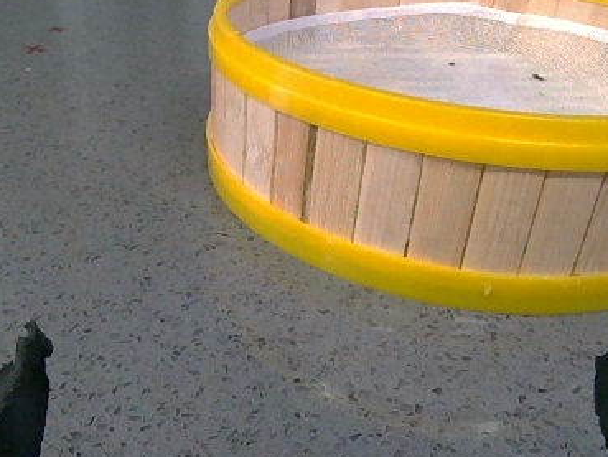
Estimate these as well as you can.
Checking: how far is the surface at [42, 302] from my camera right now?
20.6 centimetres
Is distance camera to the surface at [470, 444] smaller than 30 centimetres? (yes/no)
yes
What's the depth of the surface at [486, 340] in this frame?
21.1 centimetres
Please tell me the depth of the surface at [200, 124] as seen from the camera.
33.5 centimetres
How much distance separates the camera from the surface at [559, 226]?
20.4 centimetres
